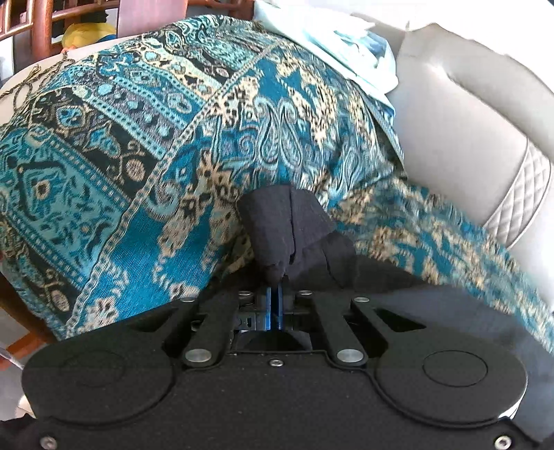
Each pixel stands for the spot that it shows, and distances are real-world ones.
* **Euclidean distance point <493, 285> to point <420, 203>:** 8.0 in.
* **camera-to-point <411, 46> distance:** 16.4 in.
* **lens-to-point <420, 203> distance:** 16.3 in.
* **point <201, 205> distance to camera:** 7.5 in.
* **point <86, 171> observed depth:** 5.1 in.
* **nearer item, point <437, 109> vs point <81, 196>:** Point <81, 196>.
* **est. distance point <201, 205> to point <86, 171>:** 3.6 in.
